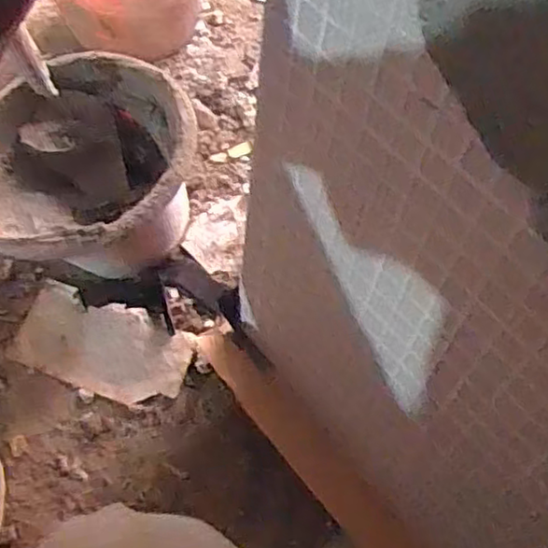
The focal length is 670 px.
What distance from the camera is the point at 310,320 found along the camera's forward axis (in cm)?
63.9

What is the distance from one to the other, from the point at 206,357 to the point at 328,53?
1.376 feet

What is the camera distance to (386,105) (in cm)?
39.5

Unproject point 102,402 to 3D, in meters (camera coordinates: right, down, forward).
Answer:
(-0.197, 0.149, 0.774)

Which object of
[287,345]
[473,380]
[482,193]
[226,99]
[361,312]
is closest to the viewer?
[482,193]

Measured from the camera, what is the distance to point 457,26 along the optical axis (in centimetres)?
32.7

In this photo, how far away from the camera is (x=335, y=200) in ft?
1.601

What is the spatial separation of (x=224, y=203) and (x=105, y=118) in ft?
0.553

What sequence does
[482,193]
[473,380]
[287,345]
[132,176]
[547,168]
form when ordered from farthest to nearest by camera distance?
[132,176] > [287,345] > [473,380] > [482,193] > [547,168]

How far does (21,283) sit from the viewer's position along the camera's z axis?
854mm

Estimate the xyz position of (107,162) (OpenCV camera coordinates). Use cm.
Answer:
(-19.7, -13.1, 81.4)

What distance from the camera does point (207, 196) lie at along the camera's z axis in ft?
2.839

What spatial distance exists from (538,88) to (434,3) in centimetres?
6.7

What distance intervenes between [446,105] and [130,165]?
0.531 metres

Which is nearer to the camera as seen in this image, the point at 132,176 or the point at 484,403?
the point at 484,403

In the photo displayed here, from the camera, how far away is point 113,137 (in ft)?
2.628

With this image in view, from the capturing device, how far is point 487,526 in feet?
1.698

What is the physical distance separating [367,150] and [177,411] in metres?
0.427

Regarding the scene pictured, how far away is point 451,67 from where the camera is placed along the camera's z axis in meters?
0.343

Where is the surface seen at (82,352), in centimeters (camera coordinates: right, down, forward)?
(-22.5, 9.3, 79.8)

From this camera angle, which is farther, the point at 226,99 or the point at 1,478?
the point at 226,99

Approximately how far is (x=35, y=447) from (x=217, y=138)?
1.441 feet

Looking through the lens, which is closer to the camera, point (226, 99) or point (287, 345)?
point (287, 345)
